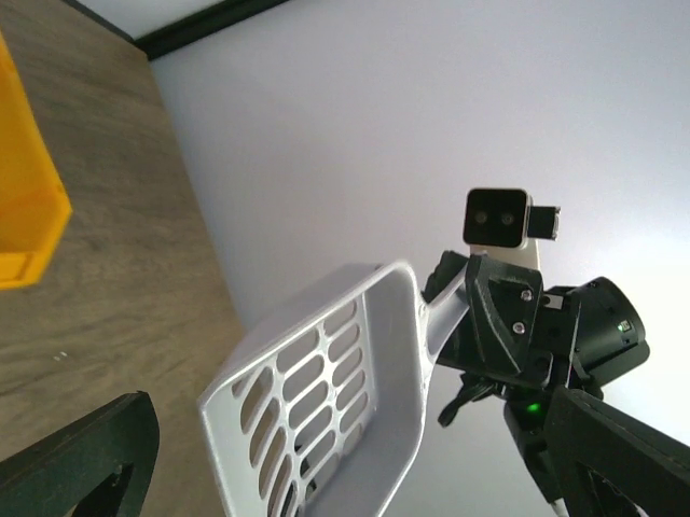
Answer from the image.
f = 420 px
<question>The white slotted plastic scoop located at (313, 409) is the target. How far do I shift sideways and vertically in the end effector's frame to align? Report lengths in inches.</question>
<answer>0.5 in left, then 1.3 in down.</answer>
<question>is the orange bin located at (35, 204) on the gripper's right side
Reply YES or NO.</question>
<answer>NO.</answer>
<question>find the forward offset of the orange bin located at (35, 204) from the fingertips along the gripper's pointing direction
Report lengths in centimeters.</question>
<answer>21.4 cm.</answer>
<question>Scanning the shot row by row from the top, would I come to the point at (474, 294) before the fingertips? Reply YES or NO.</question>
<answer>YES.</answer>
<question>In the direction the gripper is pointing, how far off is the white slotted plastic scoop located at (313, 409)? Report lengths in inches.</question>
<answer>1.4 in.</answer>
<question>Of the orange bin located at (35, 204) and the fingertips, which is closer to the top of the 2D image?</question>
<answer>The orange bin located at (35, 204).</answer>
